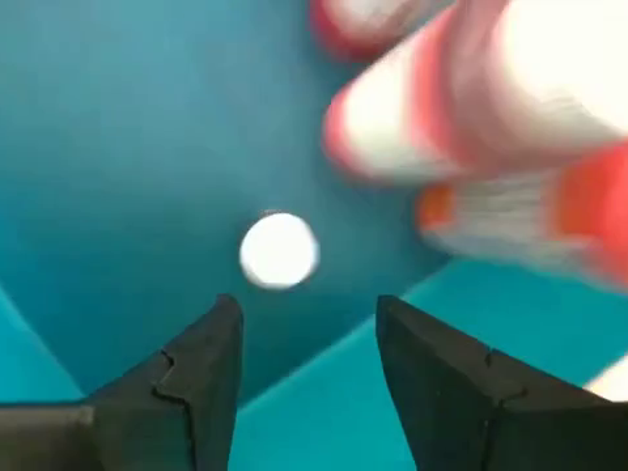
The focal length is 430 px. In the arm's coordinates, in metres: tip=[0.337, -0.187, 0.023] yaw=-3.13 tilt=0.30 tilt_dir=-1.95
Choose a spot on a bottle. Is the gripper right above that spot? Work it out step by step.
Bottle: at (586, 217)
Where the gripper would land: (287, 282)
Gap right in the image: about 0.051 m
Gap up in the image: about 0.025 m
Image right, in the arm's axes = (cos(yaw), sin(yaw)) = (cos(-3.13), sin(-3.13)) = (-1.000, -0.012)
Image up, in the arm's axes = (-sin(yaw), cos(yaw)) = (0.012, -1.000)
Move = gap right * image right + gap up * image up = 0.051 * (-1.000, -0.012) + 0.025 * (0.012, -1.000) = (-0.051, -0.026) m
Goal = tip + move = (0.337, -0.187) + (-0.051, -0.026) = (0.286, -0.213) m
Length of the move = sqrt((-0.051)^2 + (-0.026)^2) = 0.057 m
Lined up (within 0.02 m)? 0.057 >= 0.02, so no
